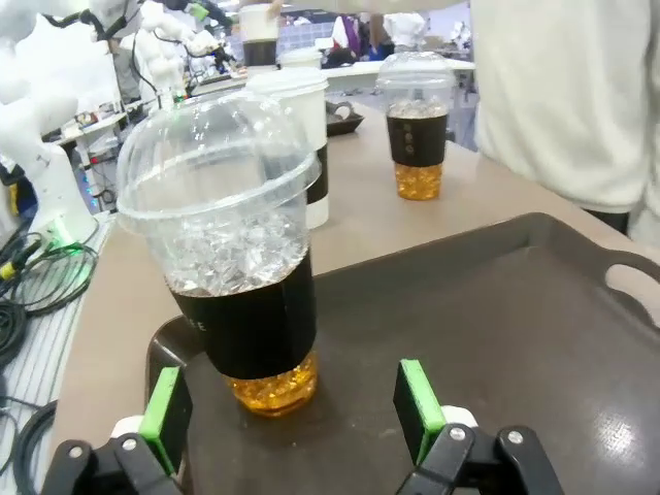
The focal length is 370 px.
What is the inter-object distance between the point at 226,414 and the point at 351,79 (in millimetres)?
2025

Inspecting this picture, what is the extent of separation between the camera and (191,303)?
0.507 ft

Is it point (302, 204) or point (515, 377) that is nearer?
point (302, 204)

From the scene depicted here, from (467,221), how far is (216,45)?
8.051ft

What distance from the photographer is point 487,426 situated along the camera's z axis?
0.640 ft

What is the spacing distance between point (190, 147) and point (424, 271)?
23.1cm

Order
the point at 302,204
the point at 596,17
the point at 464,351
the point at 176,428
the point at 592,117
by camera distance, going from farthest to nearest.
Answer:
1. the point at 592,117
2. the point at 596,17
3. the point at 464,351
4. the point at 302,204
5. the point at 176,428

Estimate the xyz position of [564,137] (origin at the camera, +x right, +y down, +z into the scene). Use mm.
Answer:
(342, -174, 452)

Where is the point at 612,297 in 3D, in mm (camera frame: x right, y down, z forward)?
(247, 36, 261)

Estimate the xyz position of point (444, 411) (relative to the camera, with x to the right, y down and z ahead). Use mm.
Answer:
(33, 44, 97)

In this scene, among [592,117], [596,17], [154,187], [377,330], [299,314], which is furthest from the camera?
[592,117]

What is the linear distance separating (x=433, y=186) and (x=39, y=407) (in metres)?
0.620

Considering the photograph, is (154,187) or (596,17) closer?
(154,187)

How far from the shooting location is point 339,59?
207.9 cm

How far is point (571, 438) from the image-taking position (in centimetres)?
17.3

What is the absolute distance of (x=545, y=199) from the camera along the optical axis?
42.6cm

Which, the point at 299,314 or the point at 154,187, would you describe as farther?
the point at 299,314

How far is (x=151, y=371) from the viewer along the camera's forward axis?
217 mm

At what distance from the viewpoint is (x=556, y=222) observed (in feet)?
1.073

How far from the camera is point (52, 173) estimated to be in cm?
67.2

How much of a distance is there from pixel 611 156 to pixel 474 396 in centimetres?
43.1

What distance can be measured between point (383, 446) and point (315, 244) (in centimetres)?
23.5

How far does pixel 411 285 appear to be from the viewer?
311mm
